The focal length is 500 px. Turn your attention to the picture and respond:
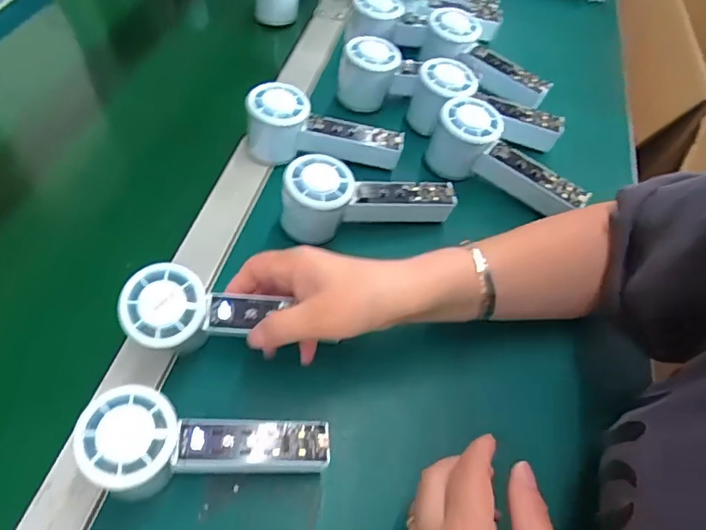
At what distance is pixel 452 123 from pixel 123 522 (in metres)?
0.417

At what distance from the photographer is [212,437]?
31.1 centimetres

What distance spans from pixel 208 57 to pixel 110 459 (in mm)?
548

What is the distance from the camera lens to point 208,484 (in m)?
0.322

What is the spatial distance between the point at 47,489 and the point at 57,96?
848 millimetres

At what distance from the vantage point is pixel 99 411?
0.285 meters

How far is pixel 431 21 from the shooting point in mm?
595

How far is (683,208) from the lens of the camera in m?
0.322

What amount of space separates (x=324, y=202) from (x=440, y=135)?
157 millimetres

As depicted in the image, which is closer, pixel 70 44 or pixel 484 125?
pixel 484 125

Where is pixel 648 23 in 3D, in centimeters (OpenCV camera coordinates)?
(48.9, -40.5, 90.2)

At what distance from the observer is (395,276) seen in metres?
0.342

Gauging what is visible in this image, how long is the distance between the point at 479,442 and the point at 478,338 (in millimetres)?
113

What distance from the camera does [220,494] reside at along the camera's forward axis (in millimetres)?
323

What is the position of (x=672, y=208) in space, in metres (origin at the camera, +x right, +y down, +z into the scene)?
(0.200, -0.036, 0.343)

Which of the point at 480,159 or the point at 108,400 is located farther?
the point at 480,159

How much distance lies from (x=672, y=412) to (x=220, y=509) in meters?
0.262

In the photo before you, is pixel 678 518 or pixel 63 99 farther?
pixel 63 99

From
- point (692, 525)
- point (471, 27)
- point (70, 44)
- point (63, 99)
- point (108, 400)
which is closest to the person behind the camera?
point (692, 525)

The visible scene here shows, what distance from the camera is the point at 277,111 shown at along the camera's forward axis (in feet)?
1.515

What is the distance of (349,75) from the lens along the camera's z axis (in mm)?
544

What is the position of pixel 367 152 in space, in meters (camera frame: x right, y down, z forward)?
(0.013, -0.111, 0.498)

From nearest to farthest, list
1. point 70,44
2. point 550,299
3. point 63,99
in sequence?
point 550,299, point 70,44, point 63,99
